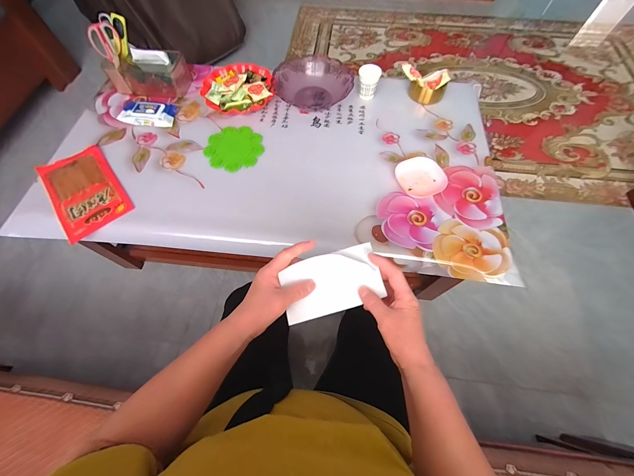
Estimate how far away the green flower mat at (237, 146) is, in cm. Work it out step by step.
Opposite edges: (202, 151), (264, 151)
Real size ≈ 18.0 cm
Apparent size = 264 - 202 = 62 px
Focal length ≈ 270 px
Distance = focal length · real size / apparent size = 270 · 18.0 / 62 = 78.4 cm
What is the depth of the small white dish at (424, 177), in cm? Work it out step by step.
Opposite edges: (395, 177), (447, 177)
Real size ≈ 14.1 cm
Apparent size = 447 - 395 = 52 px
Distance = focal length · real size / apparent size = 270 · 14.1 / 52 = 73.2 cm
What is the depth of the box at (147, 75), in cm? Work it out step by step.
Opposite edges: (107, 76), (191, 66)
Real size ≈ 27.3 cm
Apparent size = √((191 - 107)² + (76 - 66)²) = 85 px
Distance = focal length · real size / apparent size = 270 · 27.3 / 85 = 86.7 cm
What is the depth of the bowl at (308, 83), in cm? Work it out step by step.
Opposite edges: (273, 83), (353, 83)
Real size ≈ 26.3 cm
Apparent size = 353 - 273 = 80 px
Distance = focal length · real size / apparent size = 270 · 26.3 / 80 = 88.8 cm
